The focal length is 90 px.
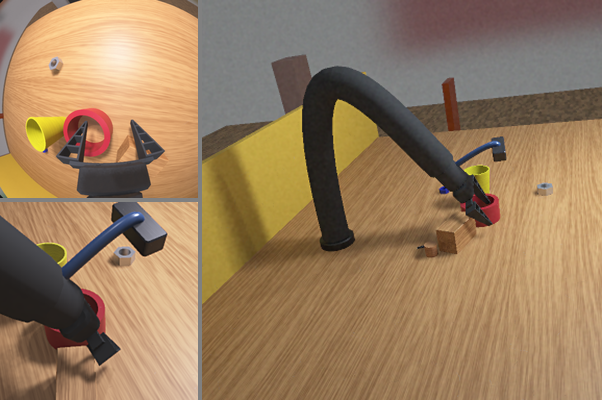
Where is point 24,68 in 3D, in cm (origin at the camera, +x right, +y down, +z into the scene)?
(-35.8, -14.5, 29.7)

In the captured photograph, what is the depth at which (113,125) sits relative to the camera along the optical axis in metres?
0.18

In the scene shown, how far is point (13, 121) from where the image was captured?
0.32 m

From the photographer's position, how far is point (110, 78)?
0.19 m

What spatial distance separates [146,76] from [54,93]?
24.8cm

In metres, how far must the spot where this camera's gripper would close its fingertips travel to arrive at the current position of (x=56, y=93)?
0.17

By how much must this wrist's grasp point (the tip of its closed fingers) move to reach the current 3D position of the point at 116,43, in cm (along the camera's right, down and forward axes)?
(2.6, -18.8, 3.5)

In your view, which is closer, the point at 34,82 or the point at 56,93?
the point at 56,93

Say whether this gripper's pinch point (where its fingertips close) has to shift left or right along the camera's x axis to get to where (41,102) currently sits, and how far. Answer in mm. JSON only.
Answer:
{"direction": "left", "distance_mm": 209}

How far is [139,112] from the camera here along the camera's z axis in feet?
0.56

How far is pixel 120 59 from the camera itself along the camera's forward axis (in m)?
0.19

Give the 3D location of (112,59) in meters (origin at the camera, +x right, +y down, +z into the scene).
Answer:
(0.031, -0.094, 0.192)

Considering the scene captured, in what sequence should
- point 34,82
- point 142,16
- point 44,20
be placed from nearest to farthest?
1. point 142,16
2. point 34,82
3. point 44,20

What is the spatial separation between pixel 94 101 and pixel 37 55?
31.7 cm

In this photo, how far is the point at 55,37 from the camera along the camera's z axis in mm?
252

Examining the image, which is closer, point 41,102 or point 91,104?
point 91,104

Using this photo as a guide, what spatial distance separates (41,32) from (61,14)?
14.1 cm

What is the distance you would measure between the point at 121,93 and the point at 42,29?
517mm

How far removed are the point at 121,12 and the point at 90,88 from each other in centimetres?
29.6

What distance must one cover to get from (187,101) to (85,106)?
0.26 metres

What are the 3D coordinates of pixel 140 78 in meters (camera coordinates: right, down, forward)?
(0.090, -0.045, 0.174)

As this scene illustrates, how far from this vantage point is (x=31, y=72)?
274mm

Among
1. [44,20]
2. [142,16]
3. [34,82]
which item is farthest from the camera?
[44,20]

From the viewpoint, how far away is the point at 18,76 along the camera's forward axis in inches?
12.40

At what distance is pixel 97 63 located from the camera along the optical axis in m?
0.20
